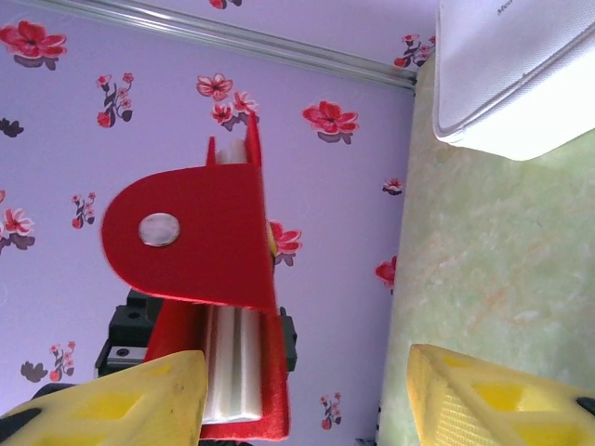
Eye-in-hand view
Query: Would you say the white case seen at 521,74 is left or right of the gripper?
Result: right
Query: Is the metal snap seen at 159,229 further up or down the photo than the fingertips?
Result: up
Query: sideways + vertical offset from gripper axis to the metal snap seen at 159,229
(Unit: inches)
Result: 1.5 in to the left; 1.3 in up
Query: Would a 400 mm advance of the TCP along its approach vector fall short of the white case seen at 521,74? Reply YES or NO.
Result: NO
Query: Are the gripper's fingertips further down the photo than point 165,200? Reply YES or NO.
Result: YES
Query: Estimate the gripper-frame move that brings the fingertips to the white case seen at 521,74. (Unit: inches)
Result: 6.5 in to the right; 2.4 in up; 8.8 in forward
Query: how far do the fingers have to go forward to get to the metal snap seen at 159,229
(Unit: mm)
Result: 14 mm
